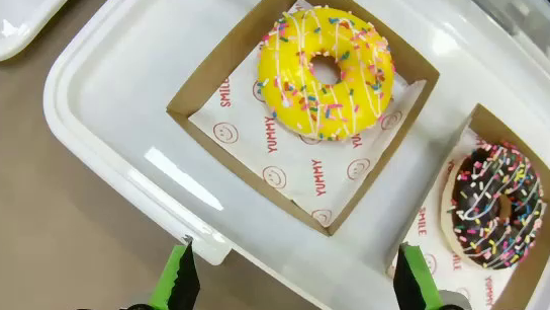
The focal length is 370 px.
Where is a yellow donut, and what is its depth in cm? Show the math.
Location: (321, 110)
Edges: (259, 65), (392, 80)
Size in the image = √((392 - 259)² + (80 - 65)²) = 134 px
True size ≈ 9.0 cm
Depth = focal length · true size / size in the image = 370 · 9.0 / 134 = 24.9 cm
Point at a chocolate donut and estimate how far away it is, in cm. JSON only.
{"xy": [493, 206], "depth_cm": 22.3}
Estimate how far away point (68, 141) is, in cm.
21.5
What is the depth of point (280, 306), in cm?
24.0
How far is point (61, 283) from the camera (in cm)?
22.4
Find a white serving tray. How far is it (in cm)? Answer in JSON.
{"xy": [111, 84], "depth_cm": 24.1}
